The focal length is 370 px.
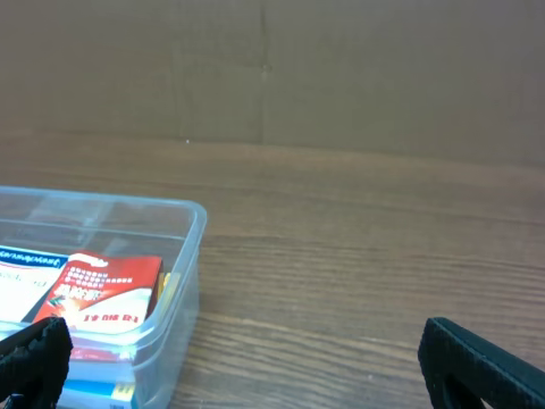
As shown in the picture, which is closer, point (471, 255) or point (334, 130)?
point (471, 255)

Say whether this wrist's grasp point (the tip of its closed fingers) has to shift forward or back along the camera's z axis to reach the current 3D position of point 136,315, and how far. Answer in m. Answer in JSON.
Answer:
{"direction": "forward", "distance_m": 0.136}

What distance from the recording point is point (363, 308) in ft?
1.088

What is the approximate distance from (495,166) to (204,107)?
45.9 cm

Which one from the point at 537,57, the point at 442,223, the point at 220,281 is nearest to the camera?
the point at 220,281

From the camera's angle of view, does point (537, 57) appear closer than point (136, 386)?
No

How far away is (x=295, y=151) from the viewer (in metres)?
0.607

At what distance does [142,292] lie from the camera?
0.246m

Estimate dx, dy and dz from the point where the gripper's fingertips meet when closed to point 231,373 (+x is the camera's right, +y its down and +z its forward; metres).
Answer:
(-0.022, 0.091, 0.177)

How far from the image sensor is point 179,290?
0.685 ft

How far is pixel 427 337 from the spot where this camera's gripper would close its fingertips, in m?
0.047

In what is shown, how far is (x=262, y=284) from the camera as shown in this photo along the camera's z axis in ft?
1.151

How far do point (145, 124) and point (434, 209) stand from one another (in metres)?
0.479

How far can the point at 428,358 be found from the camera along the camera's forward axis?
3.72 inches

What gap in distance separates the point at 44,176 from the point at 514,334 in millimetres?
584

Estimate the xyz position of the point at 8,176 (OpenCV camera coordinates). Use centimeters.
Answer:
(-39.2, -4.1, 51.1)

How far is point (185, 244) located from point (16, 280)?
0.515 feet

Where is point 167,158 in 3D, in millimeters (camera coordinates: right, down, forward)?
(-168, -73, 575)

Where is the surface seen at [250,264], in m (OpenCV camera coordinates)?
(-0.023, 0.060, 0.374)

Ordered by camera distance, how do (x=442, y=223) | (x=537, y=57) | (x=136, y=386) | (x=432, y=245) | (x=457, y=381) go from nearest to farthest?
(x=457, y=381) → (x=136, y=386) → (x=432, y=245) → (x=442, y=223) → (x=537, y=57)

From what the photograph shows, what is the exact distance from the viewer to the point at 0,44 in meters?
0.591

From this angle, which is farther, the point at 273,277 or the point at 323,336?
the point at 273,277

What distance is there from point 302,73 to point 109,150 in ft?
1.105

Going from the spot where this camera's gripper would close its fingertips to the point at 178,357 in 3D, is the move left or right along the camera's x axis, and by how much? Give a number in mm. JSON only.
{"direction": "left", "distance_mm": 59}

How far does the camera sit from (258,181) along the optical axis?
521 millimetres

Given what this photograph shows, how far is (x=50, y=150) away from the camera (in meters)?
0.588

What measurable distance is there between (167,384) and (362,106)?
47.5cm
